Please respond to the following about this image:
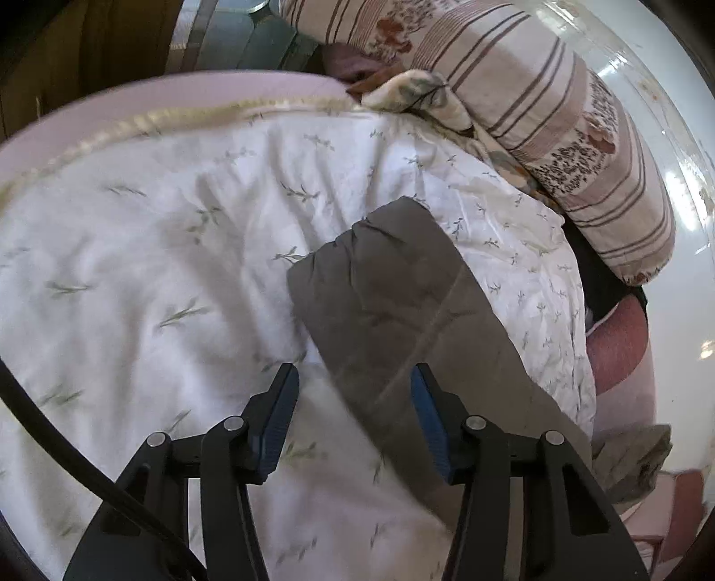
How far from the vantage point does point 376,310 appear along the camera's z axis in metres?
0.138

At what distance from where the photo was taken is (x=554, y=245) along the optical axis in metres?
0.335

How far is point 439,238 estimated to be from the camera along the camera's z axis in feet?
0.584

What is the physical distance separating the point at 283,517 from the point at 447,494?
100 millimetres

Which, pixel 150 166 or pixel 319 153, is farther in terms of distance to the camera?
pixel 319 153

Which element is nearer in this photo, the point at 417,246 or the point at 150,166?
the point at 150,166

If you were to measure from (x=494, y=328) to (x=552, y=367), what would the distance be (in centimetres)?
19.1

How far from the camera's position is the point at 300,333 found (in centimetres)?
13.0

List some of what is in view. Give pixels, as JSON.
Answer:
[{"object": "black cable", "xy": [67, 452]}]

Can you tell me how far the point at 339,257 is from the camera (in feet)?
0.455

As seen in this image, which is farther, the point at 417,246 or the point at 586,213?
the point at 586,213

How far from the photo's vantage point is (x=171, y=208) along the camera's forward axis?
106 millimetres

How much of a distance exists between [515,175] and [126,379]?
1.387 ft

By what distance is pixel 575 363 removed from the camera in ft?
1.109

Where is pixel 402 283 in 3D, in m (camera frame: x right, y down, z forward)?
(0.026, -0.009, 0.149)

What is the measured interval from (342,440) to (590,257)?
19.28 inches

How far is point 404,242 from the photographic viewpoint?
157 mm

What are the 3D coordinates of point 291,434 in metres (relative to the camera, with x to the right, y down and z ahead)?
(-0.029, 0.060, 0.110)
